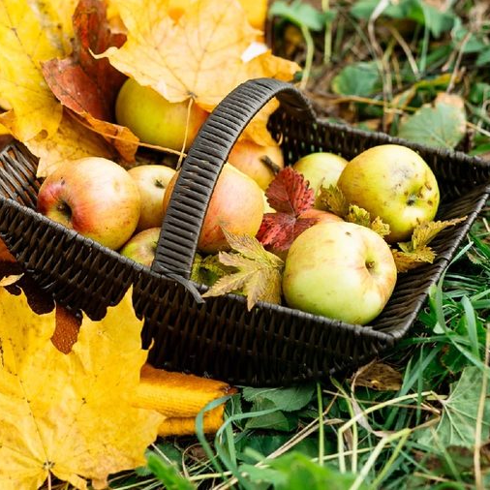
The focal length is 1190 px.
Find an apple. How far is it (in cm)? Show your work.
Position in the image: (339, 272)
Edge pixels: (285, 268), (396, 277)
Apparent size = √((396 - 285)² + (277 - 268)²) = 111 px
True size ≈ 6.8 cm
Distance from the camera = focal length · true size / apparent size = 1190 · 6.8 / 111 = 72.9 cm
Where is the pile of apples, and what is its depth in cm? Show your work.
Position in the image: (240, 207)
Edge pixels: (51, 172), (409, 236)
Apparent size = √((409 - 51)² + (236 - 172)²) = 364 px
True size ≈ 23.6 cm
Distance from the camera = focal length · true size / apparent size = 1190 · 23.6 / 364 = 77.2 cm
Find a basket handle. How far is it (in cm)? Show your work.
Position in the image: (211, 168)
Edge pixels: (155, 270), (269, 78)
Apparent size = √((269 - 155)² + (270 - 78)²) = 223 px
True size ≈ 13.2 cm
Distance from the camera = focal length · true size / apparent size = 1190 · 13.2 / 223 = 70.4 cm
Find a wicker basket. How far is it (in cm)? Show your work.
Position in the image: (168, 273)
Edge pixels: (10, 250), (463, 238)
Apparent size = √((463 - 10)² + (250 - 238)²) = 453 px
True size ≈ 28.2 cm
Distance from the camera = focal length · true size / apparent size = 1190 · 28.2 / 453 = 74.1 cm
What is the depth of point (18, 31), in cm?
86.1
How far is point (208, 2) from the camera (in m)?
0.848
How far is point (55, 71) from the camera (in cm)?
82.4
